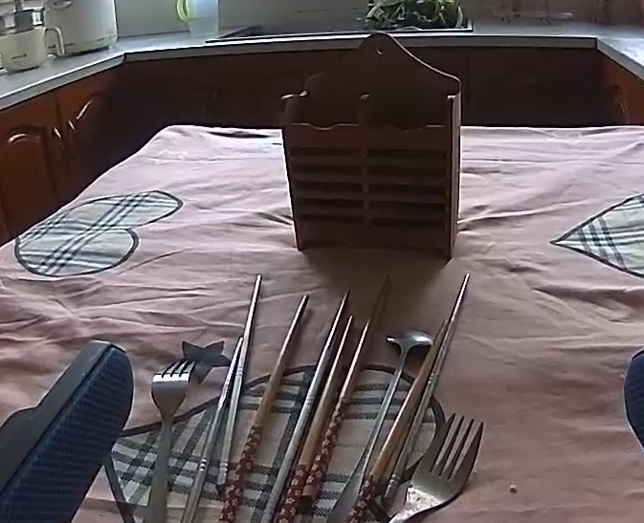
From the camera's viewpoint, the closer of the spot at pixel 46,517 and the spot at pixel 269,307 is the spot at pixel 46,517.
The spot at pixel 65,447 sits 9 cm from the camera.
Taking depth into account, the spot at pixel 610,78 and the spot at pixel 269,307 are 120 cm apart.
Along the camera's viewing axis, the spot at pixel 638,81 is 104 cm out.
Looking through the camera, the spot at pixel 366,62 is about 51 cm away.
